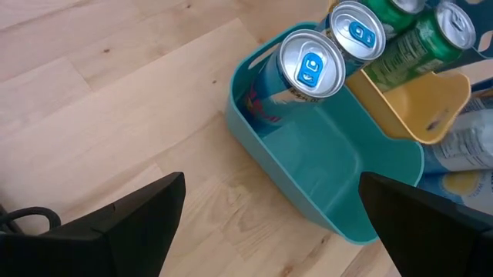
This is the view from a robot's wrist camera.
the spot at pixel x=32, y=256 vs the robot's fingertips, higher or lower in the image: lower
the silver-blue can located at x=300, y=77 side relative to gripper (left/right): right
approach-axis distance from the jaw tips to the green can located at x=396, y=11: 177 mm
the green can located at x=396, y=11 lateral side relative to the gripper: right
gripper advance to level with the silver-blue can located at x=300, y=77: 81 mm
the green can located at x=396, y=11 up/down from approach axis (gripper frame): 92 mm up
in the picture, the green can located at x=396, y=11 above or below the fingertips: above
